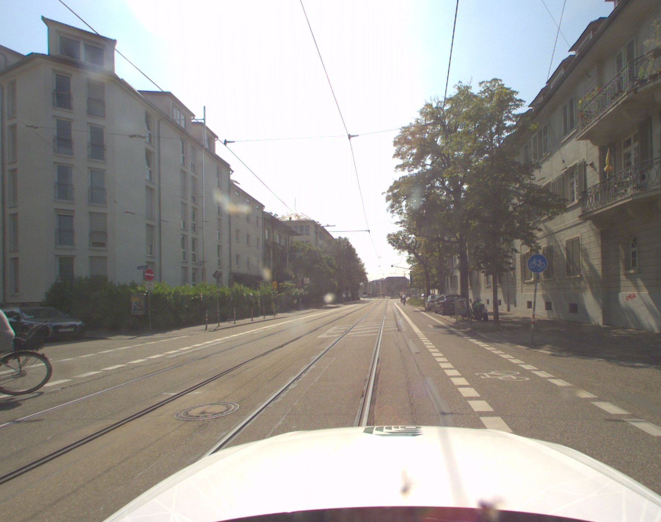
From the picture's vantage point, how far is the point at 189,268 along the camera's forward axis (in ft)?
108

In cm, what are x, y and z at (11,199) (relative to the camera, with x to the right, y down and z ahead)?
(-1933, -353, 2597)

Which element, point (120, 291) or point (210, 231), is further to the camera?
point (210, 231)

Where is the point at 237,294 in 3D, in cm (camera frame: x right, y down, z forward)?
(-656, 254, 2741)

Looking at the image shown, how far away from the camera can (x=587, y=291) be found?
13.6 metres

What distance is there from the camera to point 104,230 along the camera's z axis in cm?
2493

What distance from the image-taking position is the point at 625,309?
37.7 feet

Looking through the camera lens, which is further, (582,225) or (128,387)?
(582,225)

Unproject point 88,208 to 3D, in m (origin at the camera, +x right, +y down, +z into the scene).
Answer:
(-14.29, -2.96, 24.54)

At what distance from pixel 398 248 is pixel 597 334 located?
27.9 m

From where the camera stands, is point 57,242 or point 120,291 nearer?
point 120,291

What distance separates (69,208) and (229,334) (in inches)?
580

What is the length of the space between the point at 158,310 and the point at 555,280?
19968 mm

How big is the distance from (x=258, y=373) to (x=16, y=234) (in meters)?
25.7

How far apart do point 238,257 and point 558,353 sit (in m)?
38.6

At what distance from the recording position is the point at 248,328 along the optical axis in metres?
19.2

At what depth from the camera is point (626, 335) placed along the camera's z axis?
996 cm

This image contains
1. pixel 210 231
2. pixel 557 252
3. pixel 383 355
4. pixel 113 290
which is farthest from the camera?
pixel 210 231

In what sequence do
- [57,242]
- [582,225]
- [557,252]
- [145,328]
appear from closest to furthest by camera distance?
[582,225]
[557,252]
[145,328]
[57,242]

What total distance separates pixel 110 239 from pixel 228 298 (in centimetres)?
766

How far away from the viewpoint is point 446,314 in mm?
24769

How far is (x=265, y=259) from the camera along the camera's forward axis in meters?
52.4

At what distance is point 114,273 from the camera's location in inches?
974
